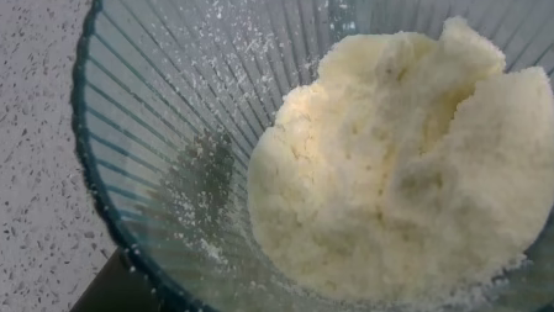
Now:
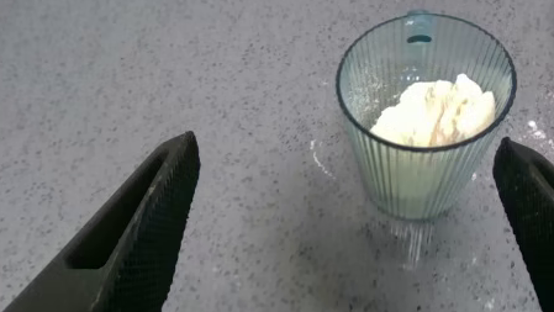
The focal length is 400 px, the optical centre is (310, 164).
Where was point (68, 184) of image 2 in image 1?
out of view
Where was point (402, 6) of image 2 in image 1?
out of view
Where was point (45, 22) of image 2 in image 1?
out of view
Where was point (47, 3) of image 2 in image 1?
out of view
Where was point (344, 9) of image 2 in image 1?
out of view
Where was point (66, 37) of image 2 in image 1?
out of view
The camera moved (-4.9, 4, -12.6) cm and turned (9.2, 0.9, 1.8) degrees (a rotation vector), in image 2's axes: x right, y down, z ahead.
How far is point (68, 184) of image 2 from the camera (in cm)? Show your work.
In image 1: out of view, so can't triangulate
Estimated depth ≈ 33.6 cm
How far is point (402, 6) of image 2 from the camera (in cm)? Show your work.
In image 1: out of view, so can't triangulate
Estimated depth ≈ 36.7 cm
